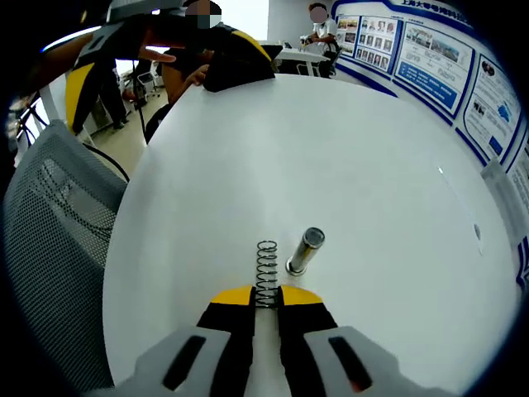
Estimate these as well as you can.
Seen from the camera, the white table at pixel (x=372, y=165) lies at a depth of 21.2 cm.
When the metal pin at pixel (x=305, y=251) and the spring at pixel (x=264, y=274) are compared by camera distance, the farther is the spring.
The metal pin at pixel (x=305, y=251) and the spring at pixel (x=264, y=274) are 5.6 cm apart.
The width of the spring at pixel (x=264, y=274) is 1.7 cm.
